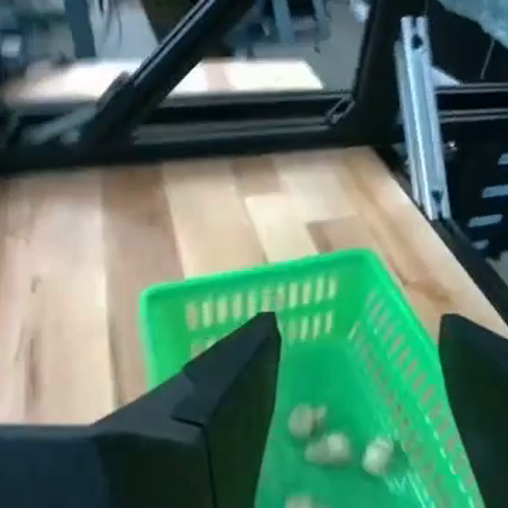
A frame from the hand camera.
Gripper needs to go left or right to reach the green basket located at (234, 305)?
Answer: left
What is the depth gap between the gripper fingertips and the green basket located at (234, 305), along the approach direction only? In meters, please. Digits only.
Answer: 0.100
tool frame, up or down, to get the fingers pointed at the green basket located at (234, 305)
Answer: down
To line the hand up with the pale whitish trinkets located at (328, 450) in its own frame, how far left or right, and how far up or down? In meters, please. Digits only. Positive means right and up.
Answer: (-0.008, -0.101)
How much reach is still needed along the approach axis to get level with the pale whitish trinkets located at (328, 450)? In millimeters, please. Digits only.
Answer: 72
